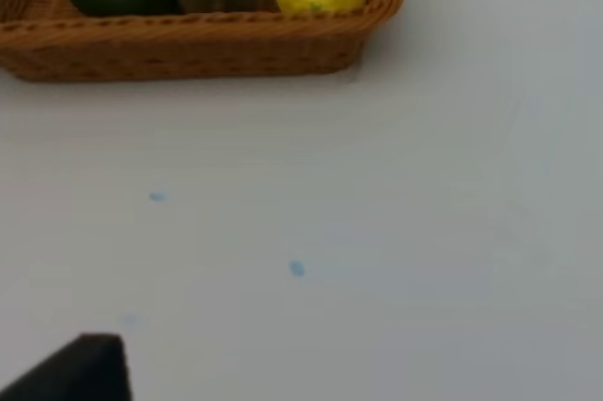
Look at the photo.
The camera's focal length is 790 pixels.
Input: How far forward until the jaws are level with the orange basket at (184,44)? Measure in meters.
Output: Close to 0.34 m.
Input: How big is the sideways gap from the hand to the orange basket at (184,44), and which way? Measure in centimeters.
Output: My estimate is 13 cm left.
